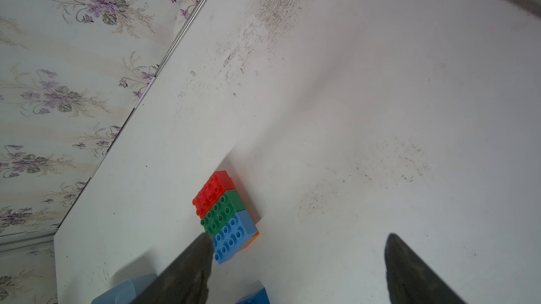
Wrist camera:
How far is it, along the gripper's heading, from the fingertips to the blue lego brick @ (238, 231)? Reply in plain English.
Answer: It's 12.0 centimetres.
What's the horizontal offset of the blue lego brick @ (238, 231) from the tool tip in this view? Reply in plain English.
Answer: About 7.0 centimetres left.
Euclidean distance, fingertips → the green brick @ (229, 203)? Reply in plain English.
Answer: Estimated at 21.3 centimetres.
